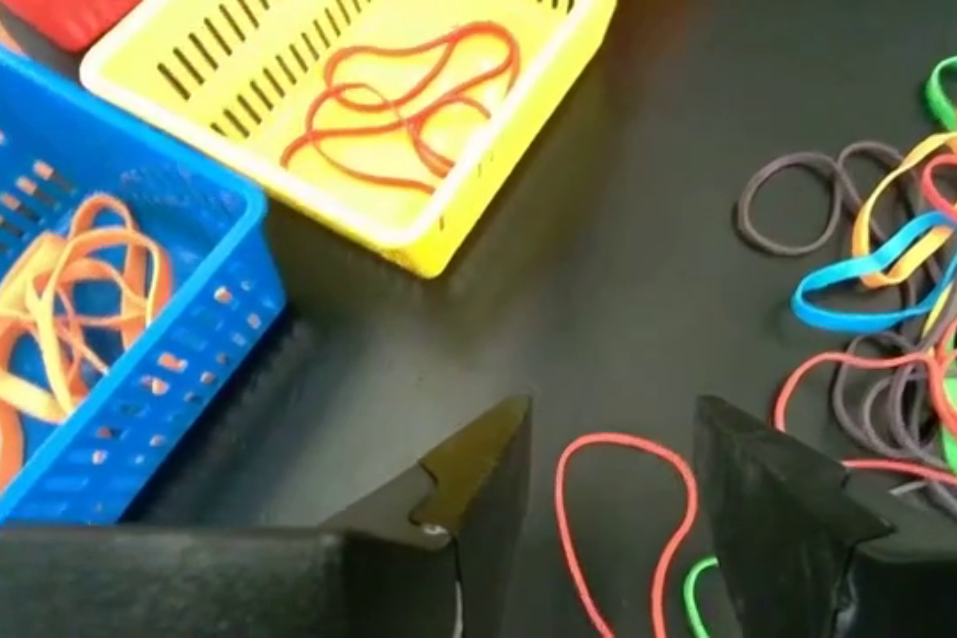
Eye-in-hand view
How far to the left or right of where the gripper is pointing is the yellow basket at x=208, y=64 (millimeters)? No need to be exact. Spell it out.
left by one hundred twenty-one millimetres
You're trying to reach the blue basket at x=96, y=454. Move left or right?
left
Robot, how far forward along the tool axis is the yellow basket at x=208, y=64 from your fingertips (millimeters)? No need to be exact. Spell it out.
one hundred five millimetres
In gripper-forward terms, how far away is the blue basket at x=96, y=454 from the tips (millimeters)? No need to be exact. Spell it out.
eighteen millimetres
